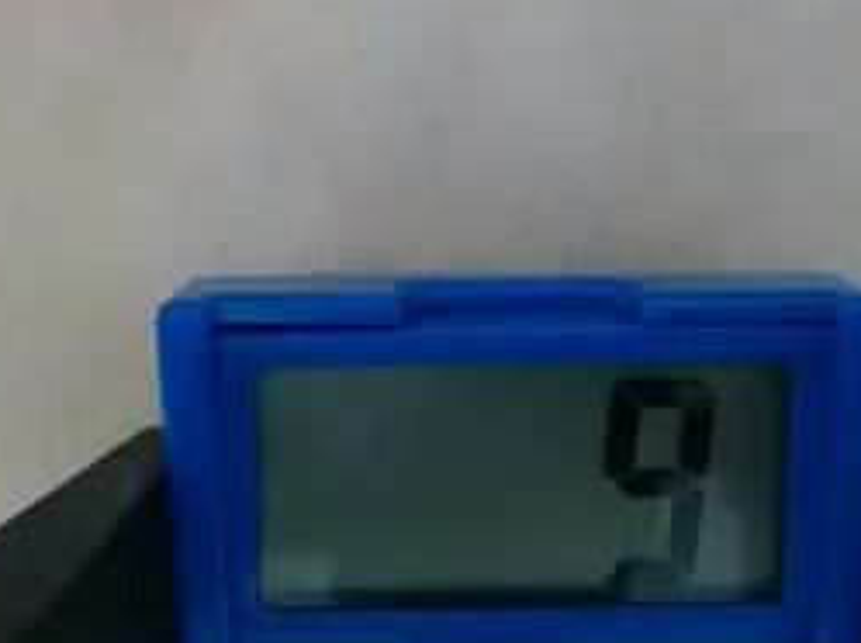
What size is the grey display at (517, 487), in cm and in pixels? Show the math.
Real span ≈ 4.6 cm
Edge pixels: (264, 487), (783, 487)
Apparent span = 783 − 264 = 519 px
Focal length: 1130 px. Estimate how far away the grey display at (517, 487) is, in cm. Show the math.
Distance from the camera = focal length × real span ÷ apparent span = 1130 × 4.6 ÷ 519 = 10.0 cm
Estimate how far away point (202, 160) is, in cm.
12.0
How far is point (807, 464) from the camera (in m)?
0.097
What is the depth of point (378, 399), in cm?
9.9
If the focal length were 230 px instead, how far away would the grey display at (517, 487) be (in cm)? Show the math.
Distance from the camera = focal length × real span ÷ apparent span = 230 × 4.6 ÷ 519 = 2.0 cm
